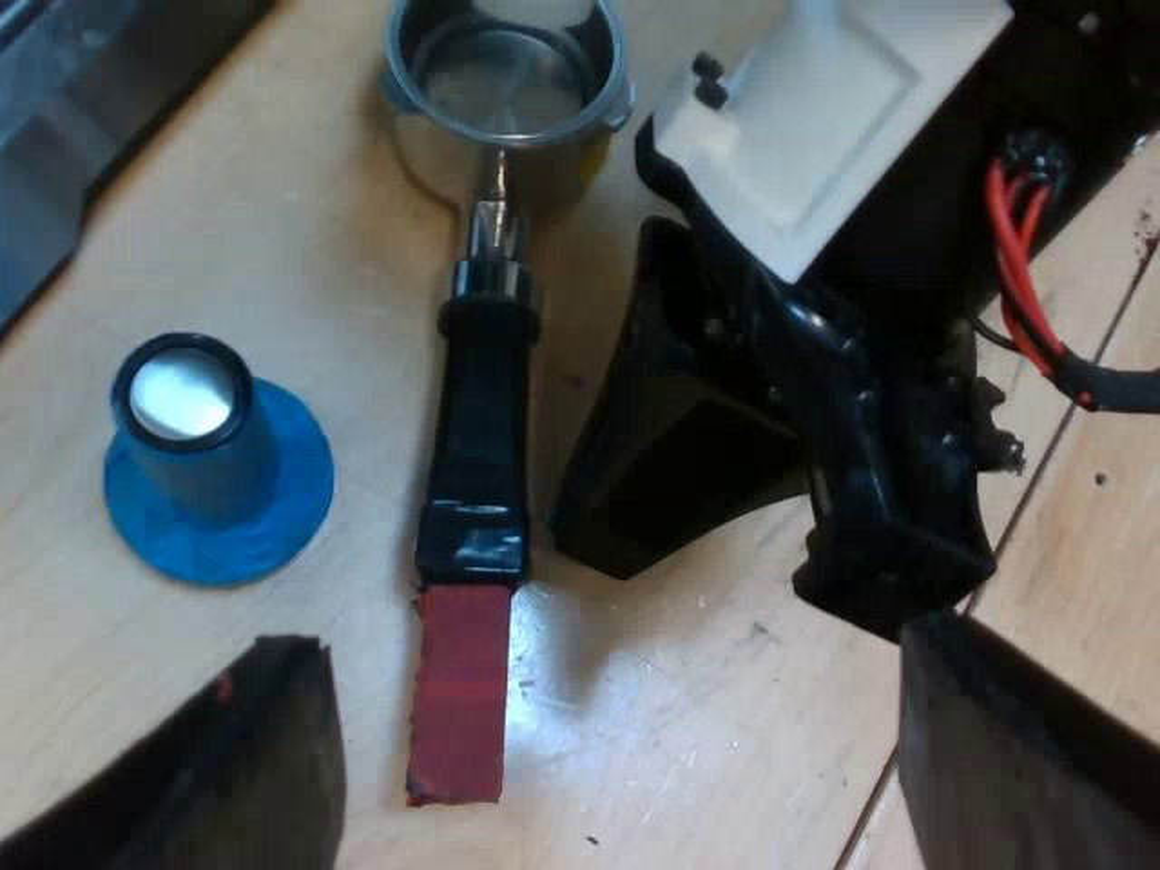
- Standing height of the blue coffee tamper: 70 mm.
